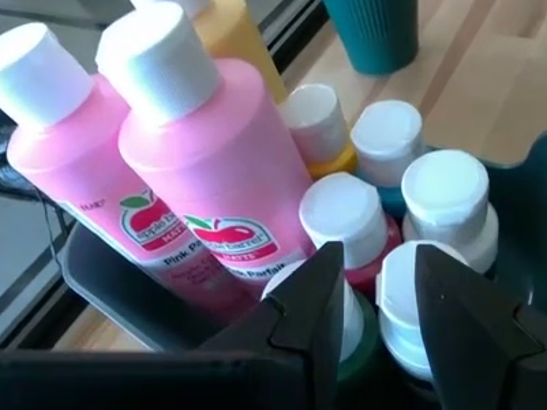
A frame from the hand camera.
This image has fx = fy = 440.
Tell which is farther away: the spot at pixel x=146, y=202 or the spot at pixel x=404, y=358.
The spot at pixel x=146, y=202
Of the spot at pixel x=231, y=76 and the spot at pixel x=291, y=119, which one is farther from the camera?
The spot at pixel x=291, y=119
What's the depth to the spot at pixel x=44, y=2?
Approx. 3448 mm
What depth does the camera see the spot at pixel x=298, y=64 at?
Approx. 380 mm
